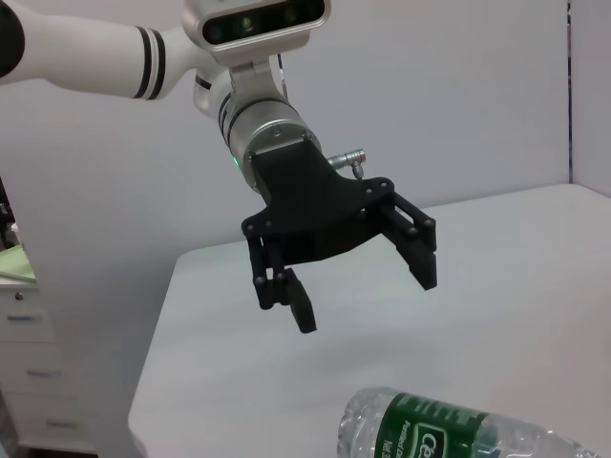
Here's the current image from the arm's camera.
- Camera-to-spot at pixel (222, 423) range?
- 17.8 in
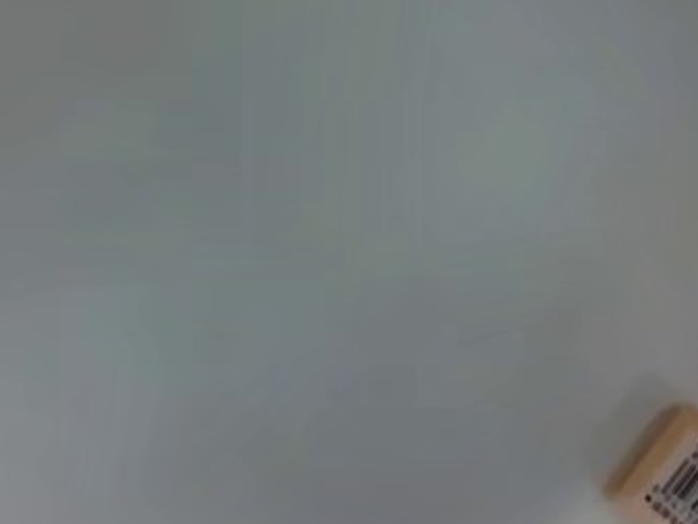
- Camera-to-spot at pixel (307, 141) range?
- 9.6 in
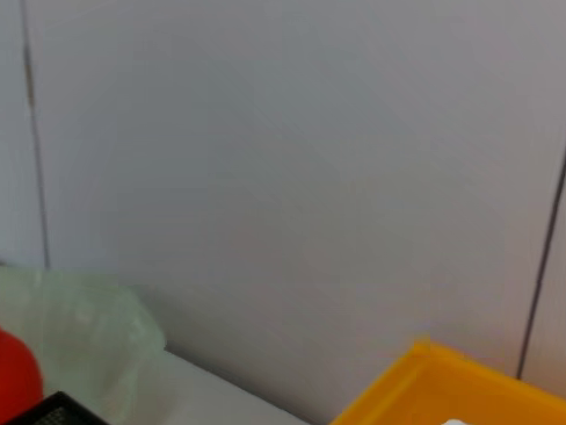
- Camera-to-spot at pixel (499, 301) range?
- 14.8 in
